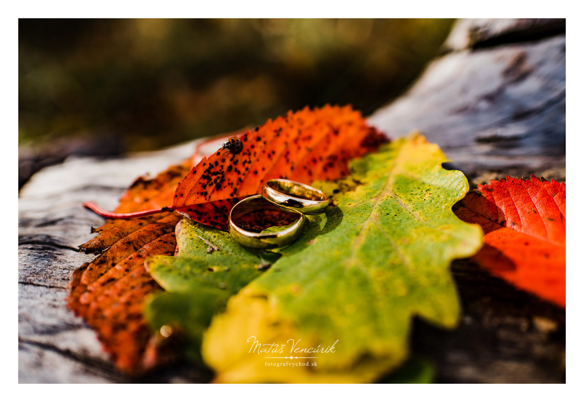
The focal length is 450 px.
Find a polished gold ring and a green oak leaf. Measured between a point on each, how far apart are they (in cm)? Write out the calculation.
Polished gold ring: pixel (263, 237), depth ≈ 12.9 cm
Green oak leaf: pixel (354, 276), depth ≈ 11.0 cm
Gap across the image ≈ 2.5 cm
Depth gap = 12.9 - 11.0 = 1.9 cm
Distance = √(gap across the image² + depth gap²) = √(2.5² + 1.9²) = 3.1 cm
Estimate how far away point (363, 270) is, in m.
0.11
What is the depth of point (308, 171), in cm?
16.3
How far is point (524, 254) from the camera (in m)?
0.12
